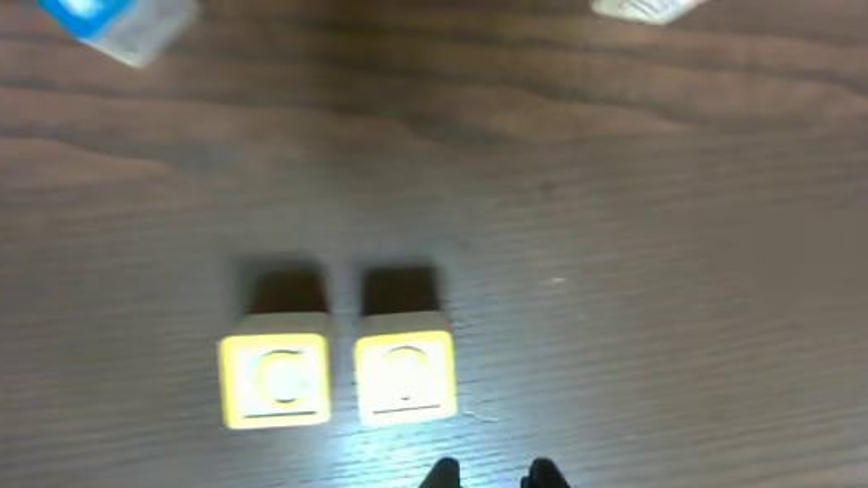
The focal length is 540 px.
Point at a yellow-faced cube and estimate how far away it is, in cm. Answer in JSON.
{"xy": [275, 348], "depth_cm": 16.5}
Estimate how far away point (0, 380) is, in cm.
17.9
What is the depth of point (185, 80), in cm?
17.3
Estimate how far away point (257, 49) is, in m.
0.17
